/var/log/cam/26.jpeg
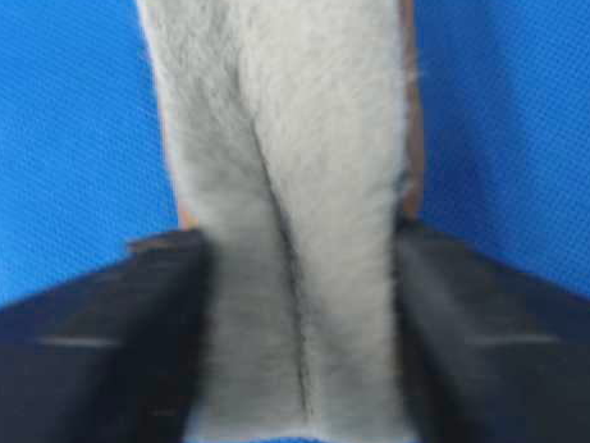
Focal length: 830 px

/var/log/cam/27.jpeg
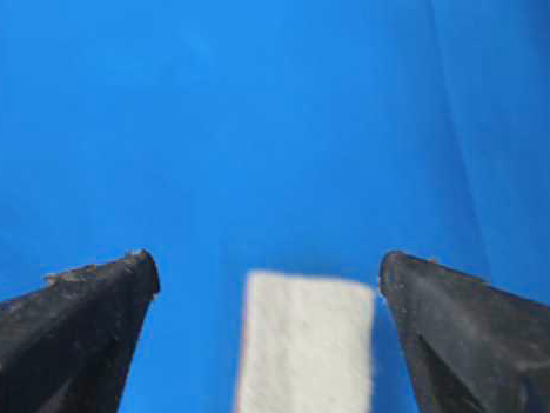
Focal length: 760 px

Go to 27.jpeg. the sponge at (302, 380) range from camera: 31.9 cm
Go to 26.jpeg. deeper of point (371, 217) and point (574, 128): point (574, 128)
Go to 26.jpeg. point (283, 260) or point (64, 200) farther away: point (64, 200)
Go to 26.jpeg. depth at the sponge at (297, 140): 15.2 cm
